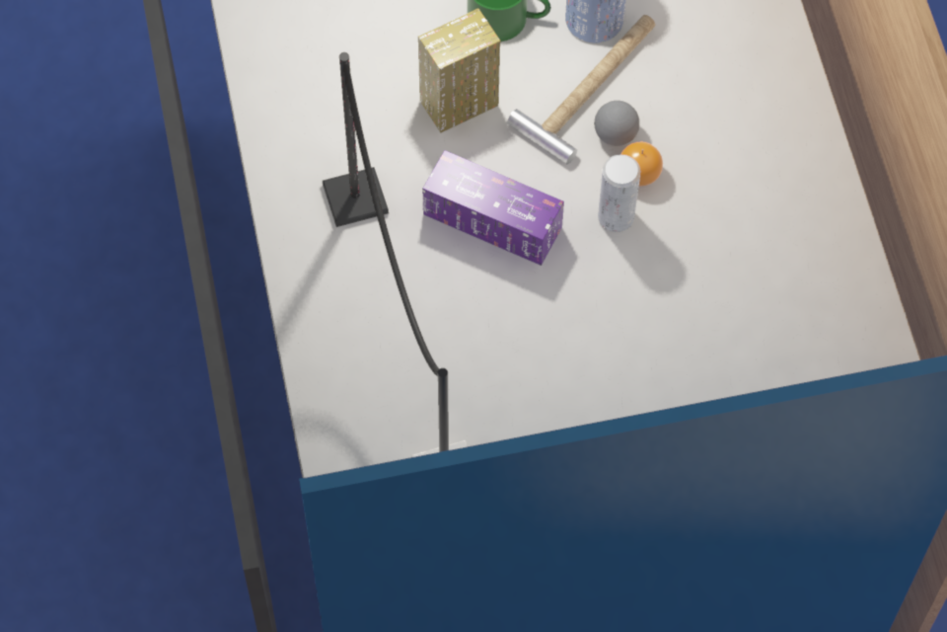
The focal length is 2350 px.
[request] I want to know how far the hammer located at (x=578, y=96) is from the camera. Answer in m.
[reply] 3.46
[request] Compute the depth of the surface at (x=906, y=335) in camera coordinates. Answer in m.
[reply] 3.31
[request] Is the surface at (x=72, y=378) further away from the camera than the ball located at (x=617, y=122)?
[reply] yep
